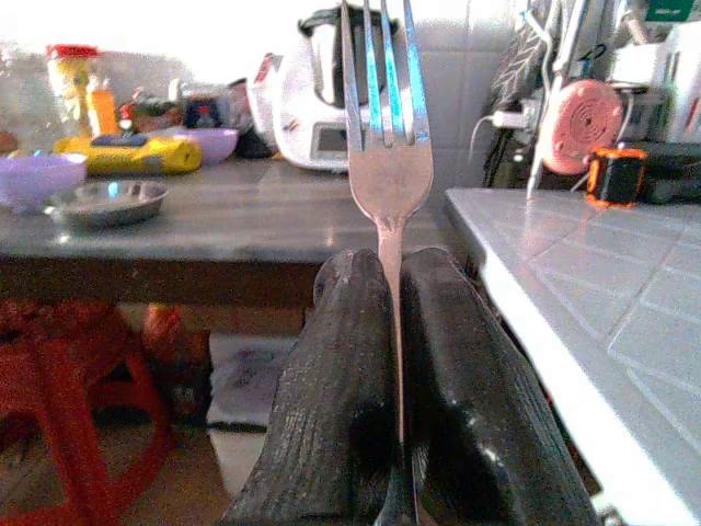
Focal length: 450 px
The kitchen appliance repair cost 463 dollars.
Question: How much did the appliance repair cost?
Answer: 463 dollars

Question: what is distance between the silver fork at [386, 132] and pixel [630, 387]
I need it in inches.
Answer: Around 9.8 in.

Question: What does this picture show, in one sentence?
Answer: A black two-fingered gripper holds a fork with its tines pointing up, with a busy kitchen counter behind it.

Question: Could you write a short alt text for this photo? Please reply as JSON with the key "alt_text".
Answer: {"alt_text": "A metal fork held upright between two black gripper fingers in front of a cluttered kitchen counter"}

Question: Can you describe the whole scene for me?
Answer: A fork is gripped upright between two black fingers in the middle of a kitchen. Behind it, a dark counter holds purple bowls, a metal dish, a yellow item and a white appliance, while a red plastic stool stands at the lower left. On the right is a white tiled surface with a round pink object and a small orange and black one.

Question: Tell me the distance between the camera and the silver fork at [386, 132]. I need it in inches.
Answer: Around 4.8 in.

